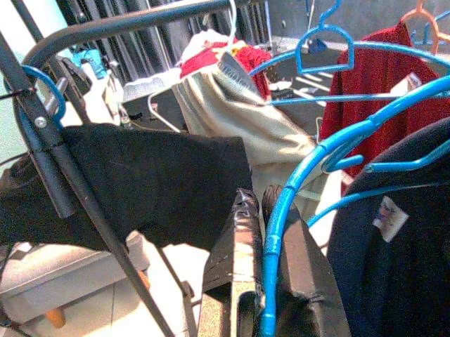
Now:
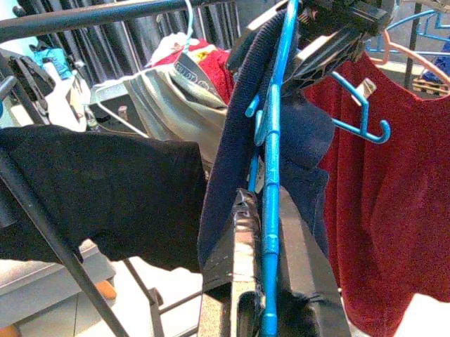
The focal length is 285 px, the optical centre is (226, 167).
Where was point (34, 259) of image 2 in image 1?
[84, 247]
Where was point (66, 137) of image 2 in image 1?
[120, 135]
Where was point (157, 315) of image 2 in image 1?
[190, 307]
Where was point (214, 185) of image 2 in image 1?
moved
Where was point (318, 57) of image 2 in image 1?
moved
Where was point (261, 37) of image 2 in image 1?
moved
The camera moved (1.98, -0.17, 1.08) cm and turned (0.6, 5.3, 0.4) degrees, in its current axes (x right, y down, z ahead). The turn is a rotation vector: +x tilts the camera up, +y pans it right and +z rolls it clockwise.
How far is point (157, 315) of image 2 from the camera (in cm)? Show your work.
In image 1: (190, 307)
Lens distortion: small
Corrected for the turn = (190, 307) rotated by (-0.6, -5.3, -0.4) degrees = (164, 313)
Parallax in x = 164 − 157 = 7 px, too small to triangulate
Depth ≈ 93.7 cm
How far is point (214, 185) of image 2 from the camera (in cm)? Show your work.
In image 1: it moved, so can't triangulate
Depth ≈ 14.5 cm
